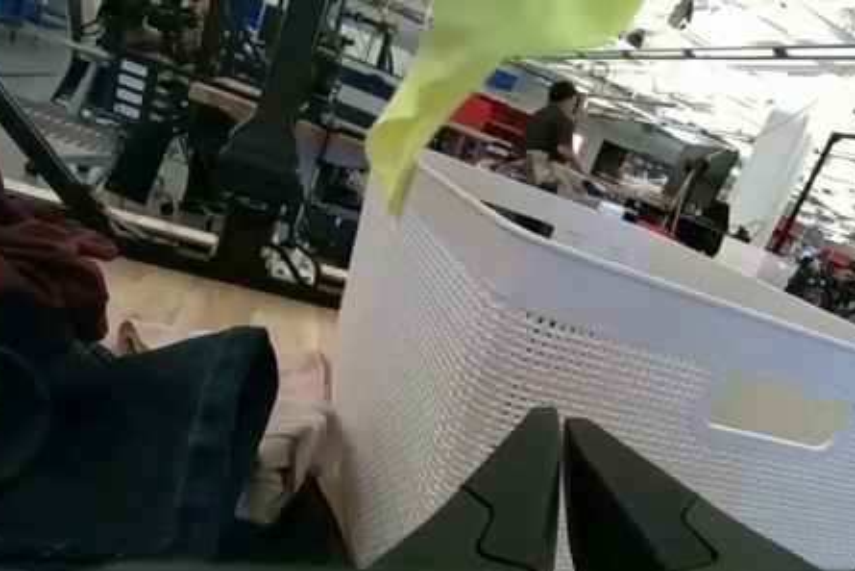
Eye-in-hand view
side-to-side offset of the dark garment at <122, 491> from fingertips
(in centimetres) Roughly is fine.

left: 13 centimetres

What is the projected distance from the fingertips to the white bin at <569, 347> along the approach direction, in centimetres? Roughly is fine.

about 11 centimetres

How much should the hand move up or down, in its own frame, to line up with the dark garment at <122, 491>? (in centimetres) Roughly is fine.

down: 6 centimetres

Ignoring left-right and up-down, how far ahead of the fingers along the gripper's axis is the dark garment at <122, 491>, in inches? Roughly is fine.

about 3 inches

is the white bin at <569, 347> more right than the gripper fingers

yes

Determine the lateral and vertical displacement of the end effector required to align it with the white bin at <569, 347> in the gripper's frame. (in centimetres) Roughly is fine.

right: 2 centimetres / down: 2 centimetres

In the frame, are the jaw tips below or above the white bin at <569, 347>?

below

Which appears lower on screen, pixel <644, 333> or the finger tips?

the finger tips

